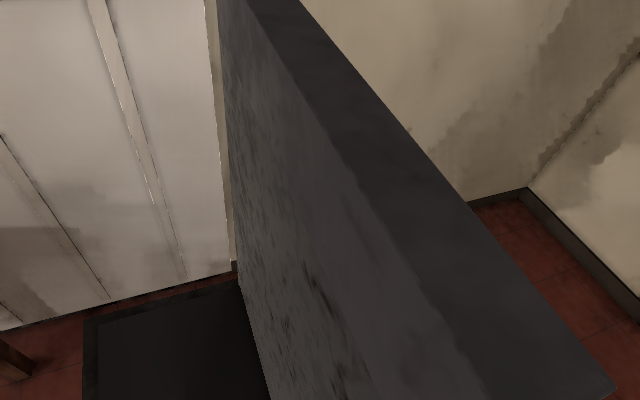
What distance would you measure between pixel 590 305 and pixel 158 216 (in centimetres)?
197.1

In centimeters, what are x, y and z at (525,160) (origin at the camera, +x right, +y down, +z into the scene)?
(107.3, -20.6, 185.1)

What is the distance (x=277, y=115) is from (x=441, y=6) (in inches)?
35.57

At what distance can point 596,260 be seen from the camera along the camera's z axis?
1.808 m

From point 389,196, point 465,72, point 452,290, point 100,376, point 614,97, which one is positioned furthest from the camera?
point 614,97

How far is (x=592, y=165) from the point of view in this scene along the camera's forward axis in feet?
5.760

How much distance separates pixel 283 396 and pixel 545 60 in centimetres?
142.2

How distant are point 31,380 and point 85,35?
122.2cm

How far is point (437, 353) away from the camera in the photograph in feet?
0.461

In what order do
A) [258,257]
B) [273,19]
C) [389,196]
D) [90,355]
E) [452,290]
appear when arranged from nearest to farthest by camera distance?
1. [452,290]
2. [389,196]
3. [273,19]
4. [258,257]
5. [90,355]

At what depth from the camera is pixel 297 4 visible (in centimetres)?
31.5

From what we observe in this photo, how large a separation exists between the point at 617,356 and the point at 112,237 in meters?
2.078

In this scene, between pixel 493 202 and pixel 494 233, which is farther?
pixel 493 202

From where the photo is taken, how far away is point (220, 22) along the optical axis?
1.450 feet

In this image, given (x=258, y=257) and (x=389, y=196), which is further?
(x=258, y=257)

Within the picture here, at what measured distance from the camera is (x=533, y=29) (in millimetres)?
1166

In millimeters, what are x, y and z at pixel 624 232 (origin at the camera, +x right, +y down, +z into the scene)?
(1446, 154, 1683)

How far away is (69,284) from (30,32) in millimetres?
814

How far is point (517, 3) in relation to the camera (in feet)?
3.481

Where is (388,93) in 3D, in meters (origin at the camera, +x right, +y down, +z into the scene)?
(0.220, -0.342, 1.137)

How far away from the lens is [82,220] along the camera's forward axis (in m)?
0.954

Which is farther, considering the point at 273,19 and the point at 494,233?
the point at 494,233

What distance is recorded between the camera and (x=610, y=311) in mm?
1716
